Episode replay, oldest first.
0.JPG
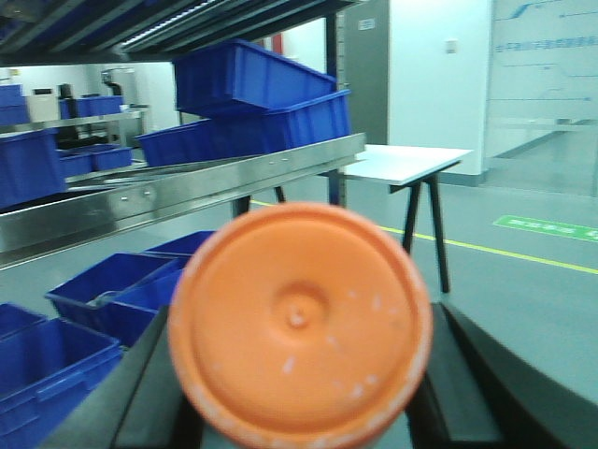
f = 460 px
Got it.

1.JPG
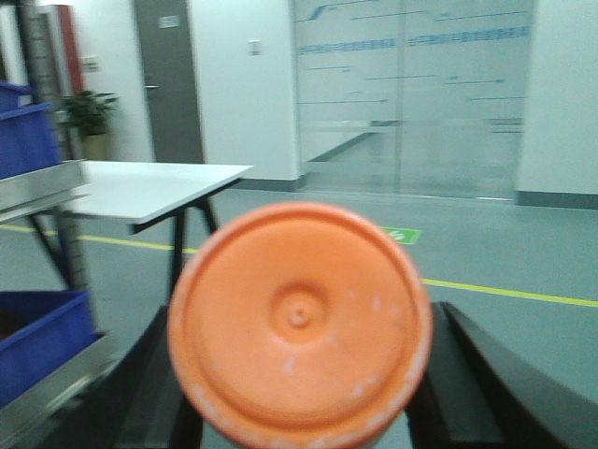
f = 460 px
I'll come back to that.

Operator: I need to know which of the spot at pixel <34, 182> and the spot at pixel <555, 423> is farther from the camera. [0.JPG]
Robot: I'd go with the spot at pixel <34, 182>.
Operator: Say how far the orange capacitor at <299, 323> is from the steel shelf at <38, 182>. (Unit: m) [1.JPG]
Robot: Looks like 1.07 m.
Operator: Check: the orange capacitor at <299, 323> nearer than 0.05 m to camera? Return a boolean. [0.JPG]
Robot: False
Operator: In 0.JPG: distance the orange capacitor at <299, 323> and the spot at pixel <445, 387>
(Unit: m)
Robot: 0.03 m or so.
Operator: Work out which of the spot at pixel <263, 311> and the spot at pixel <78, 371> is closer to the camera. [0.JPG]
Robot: It looks like the spot at pixel <263, 311> is nearer.
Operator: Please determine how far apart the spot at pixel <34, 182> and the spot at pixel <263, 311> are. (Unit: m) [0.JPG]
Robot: They're about 1.04 m apart.
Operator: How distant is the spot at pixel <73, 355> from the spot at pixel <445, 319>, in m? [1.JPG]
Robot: That's roughly 1.13 m.
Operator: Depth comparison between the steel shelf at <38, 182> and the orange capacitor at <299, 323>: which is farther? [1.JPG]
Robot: It's the steel shelf.
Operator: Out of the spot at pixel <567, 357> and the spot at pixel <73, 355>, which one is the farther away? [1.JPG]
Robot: Farther: the spot at pixel <567, 357>
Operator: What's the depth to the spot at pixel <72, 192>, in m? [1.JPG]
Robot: Estimated at 1.04 m.
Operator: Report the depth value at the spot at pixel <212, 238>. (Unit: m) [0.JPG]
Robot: About 0.09 m from the camera.
